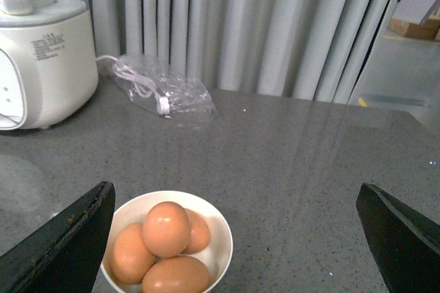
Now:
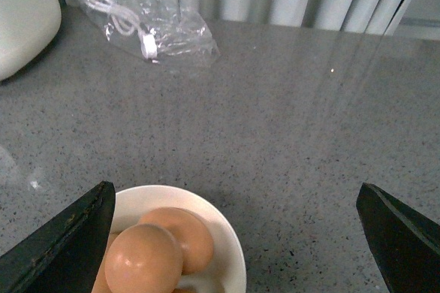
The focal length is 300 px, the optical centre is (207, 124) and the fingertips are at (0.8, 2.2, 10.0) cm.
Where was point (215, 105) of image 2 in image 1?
[213, 149]
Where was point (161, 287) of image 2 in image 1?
[178, 240]
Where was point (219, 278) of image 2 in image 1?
[214, 257]
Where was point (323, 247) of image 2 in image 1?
[292, 246]
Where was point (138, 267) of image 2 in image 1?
[165, 222]
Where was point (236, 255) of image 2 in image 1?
[227, 239]
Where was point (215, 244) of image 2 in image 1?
[212, 233]
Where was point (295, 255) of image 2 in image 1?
[270, 250]
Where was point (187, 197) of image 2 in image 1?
[192, 200]
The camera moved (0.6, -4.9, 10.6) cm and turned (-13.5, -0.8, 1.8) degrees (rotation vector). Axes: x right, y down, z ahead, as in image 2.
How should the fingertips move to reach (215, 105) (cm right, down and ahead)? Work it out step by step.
In image 1: (213, 149)
Lens distortion: small
Corrected for the turn = (213, 149) rotated by (13.5, 0.8, -1.8) degrees = (217, 78)
Disparity in y = 78 − 105 = -27 px
Pixels from centre = 78 − 124 = -46 px
Depth = (focal length × move down − pixels from centre × move ahead) / disparity = (300 × (-4.9) − (-46) × 10.6) / (-27) = (-1470 − (-487.6)) / (-27) = -982.4 / (-27) = 36.4 cm
Right of the camera = (x − centre x) × depth / focal length = (215 − 207) × 36.4 / 300 = 1.0 cm
Down from the camera = (y − centre y) × depth / focal length = (105 − 124) × 36.4 / 300 = -2.3 cm
From the fingertips = (right, down, depth) − fingertips = (1.0, -2.3, 36.4) − (0.8, 2.2, 10.0) = (0.2, -4.5, 26.4) cm
If I closed now, would that point be between the fingertips? no
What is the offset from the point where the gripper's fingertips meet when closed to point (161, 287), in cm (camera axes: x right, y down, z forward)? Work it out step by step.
In image 1: (178, 240)
Lens distortion: small
Corrected for the turn = (178, 240) rotated by (13.5, 0.8, -1.8) degrees = (186, 165)
Disparity in y = 165 − 287 = -122 px
Pixels from centre = 165 − 124 = 41 px
Depth = (focal length × move down − pixels from centre × move ahead) / disparity = (300 × (-4.9) − 41 × 10.6) / (-122) = (-1470 − 434.6) / (-122) = -1904.6 / (-122) = 15.6 cm
Right of the camera = (x − centre x) × depth / focal length = (161 − 207) × 15.6 / 300 = -2.4 cm
Down from the camera = (y − centre y) × depth / focal length = (287 − 124) × 15.6 / 300 = 8.5 cm
From the fingertips = (right, down, depth) − fingertips = (-2.4, 8.5, 15.6) − (0.8, 2.2, 10.0) = (-3.2, 6.3, 5.6) cm
If I closed now, would that point be between the fingertips? no
